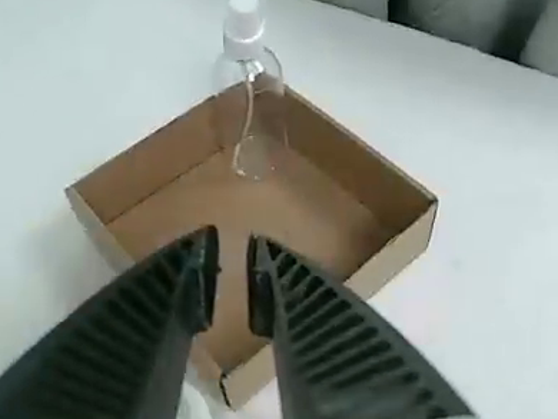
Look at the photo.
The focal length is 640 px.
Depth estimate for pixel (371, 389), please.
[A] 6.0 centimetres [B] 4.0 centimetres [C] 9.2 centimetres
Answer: [C] 9.2 centimetres
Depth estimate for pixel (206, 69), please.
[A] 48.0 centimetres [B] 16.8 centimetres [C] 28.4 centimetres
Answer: [A] 48.0 centimetres
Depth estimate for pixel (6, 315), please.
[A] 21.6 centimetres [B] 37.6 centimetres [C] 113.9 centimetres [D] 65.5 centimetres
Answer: [B] 37.6 centimetres
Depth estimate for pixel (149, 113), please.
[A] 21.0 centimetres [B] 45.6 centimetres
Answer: [B] 45.6 centimetres
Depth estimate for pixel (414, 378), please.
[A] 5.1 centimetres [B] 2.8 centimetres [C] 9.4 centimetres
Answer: [C] 9.4 centimetres
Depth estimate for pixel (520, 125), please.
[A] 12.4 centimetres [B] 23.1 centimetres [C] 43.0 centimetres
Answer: [C] 43.0 centimetres
